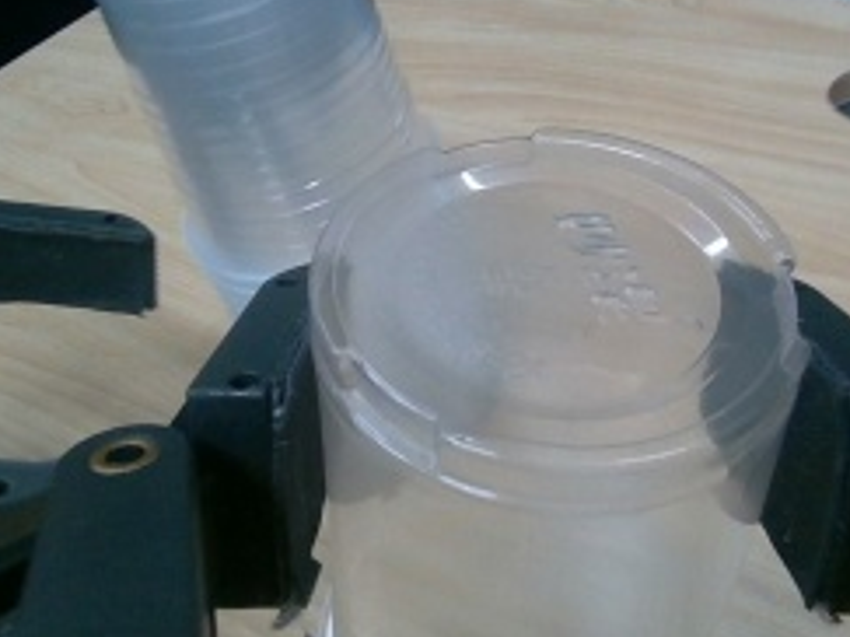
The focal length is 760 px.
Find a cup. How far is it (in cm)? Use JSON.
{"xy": [561, 348], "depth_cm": 8.2}
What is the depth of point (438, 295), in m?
0.087
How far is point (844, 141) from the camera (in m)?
0.307
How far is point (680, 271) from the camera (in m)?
0.088
